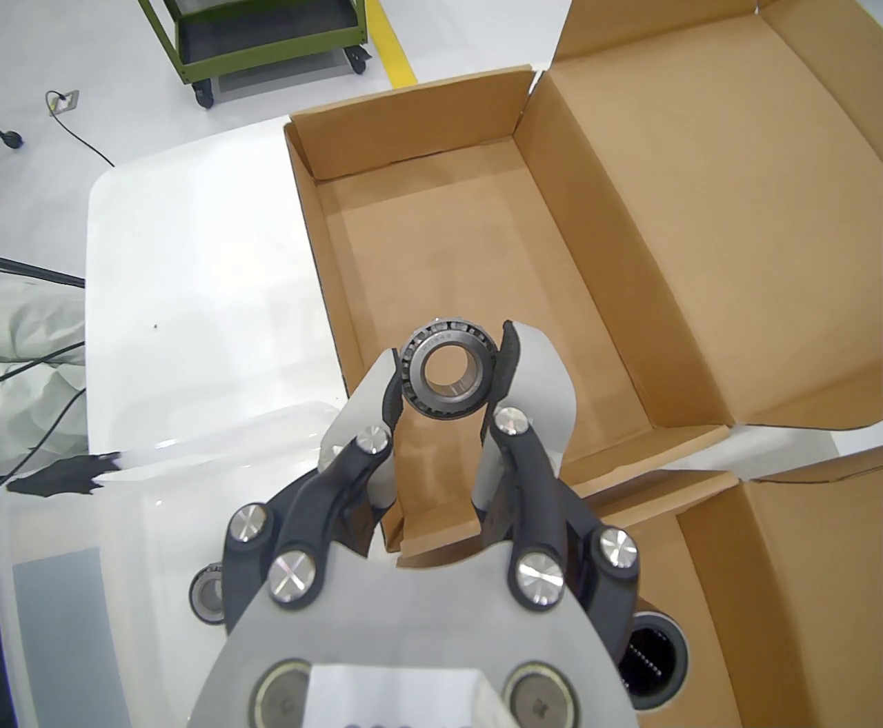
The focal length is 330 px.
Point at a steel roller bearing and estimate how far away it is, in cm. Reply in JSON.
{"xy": [455, 400], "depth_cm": 12.1}
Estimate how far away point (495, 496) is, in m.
0.086
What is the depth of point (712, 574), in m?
0.198
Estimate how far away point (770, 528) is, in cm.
16.0
